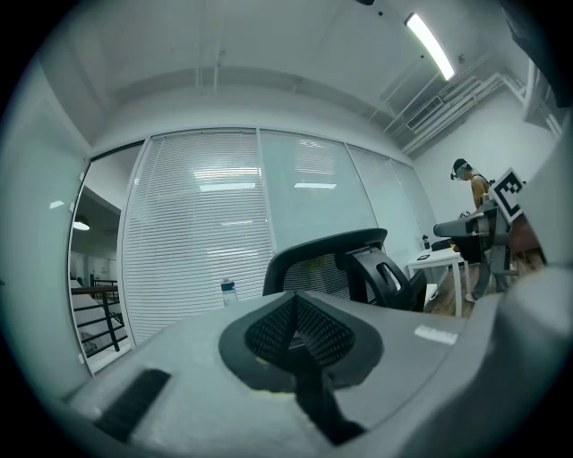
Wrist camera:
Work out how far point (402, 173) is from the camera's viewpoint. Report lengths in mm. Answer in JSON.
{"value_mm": 1864}
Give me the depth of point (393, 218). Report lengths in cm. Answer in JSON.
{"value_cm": 138.1}
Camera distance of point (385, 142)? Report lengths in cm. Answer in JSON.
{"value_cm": 201.1}
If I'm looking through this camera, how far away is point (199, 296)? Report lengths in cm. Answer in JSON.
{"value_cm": 67.2}
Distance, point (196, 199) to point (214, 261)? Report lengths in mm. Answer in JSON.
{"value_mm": 446}
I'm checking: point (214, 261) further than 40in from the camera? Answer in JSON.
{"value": false}
